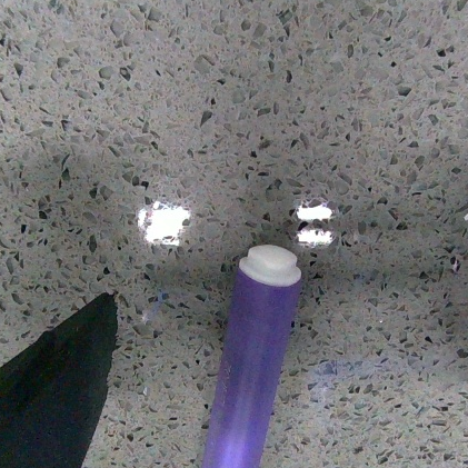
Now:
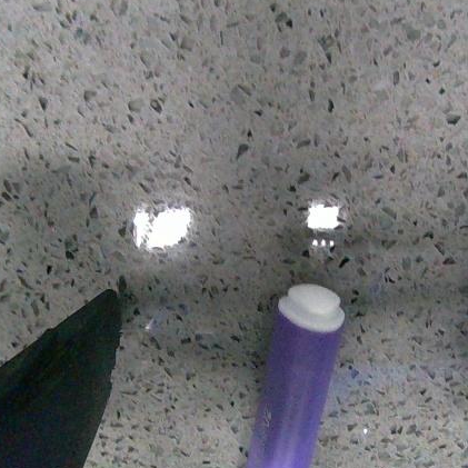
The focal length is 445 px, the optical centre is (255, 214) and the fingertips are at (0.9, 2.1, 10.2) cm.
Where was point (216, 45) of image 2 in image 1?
[181, 17]
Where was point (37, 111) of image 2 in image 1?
[13, 77]
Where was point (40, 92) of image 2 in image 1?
[16, 59]
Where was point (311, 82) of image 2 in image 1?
[271, 54]
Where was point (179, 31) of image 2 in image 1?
[147, 3]
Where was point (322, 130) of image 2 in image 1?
[281, 99]
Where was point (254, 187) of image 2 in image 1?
[217, 152]
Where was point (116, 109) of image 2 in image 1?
[87, 76]
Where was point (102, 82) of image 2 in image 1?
[74, 50]
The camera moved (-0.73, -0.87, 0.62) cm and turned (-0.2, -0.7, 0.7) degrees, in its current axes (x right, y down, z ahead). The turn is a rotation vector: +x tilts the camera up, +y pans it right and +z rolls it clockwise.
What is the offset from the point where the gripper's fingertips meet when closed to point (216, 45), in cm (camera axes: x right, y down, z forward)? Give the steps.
Same point in image 1: (181, 17)
Lens distortion: small
Without the rotation = (181, 17) rotated by (0.2, 0.7, -0.7) degrees = (184, 16)
Shift in x = 184 − 216 = -32 px
Pixels from centre = 184 − 255 = -71 px
Depth = (focal length × move right − pixels from centre × move ahead) / shift = (445 × (-0.73) − (-71) × 0.62) / (-32) = (-324.85 − (-44.02)) / (-32) = -280.83 / (-32) = 8.8 cm
Right of the camera = (x − centre x) × depth / focal length = (216 − 255) × 8.8 / 445 = -0.8 cm
Down from the camera = (y − centre y) × depth / focal length = (45 − 214) × 8.8 / 445 = -3.3 cm
Offset = (right, down, depth) − fingertips = (-0.8, -3.3, 8.8) − (0.9, 2.1, 10.2) = (-1.7, -5.4, -1.4) cm
Between the fingers? no
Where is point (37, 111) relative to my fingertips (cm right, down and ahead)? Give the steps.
Same point in image 1: (13, 77)
Lens distortion: small
Without the rotation = (13, 77) rotated by (0.2, 0.7, -0.7) degrees = (18, 79)
Shift in y = 79 − 111 = -32 px
Pixels from centre = 79 − 214 = -135 px
Depth = (focal length × move down − pixels from centre × move ahead) / shift = (445 × (-0.87) − (-135) × 0.62) / (-32) = (-387.15 − (-83.7)) / (-32) = -303.45 / (-32) = 9.5 cm
Right of the camera = (x − centre x) × depth / focal length = (37 − 255) × 9.5 / 445 = -4.7 cm
Down from the camera = (y − centre y) × depth / focal length = (111 − 214) × 9.5 / 445 = -2.2 cm
Offset = (right, down, depth) − fingertips = (-4.7, -2.2, 9.5) − (0.9, 2.1, 10.2) = (-5.6, -4.3, -0.7) cm
Between the fingers? no
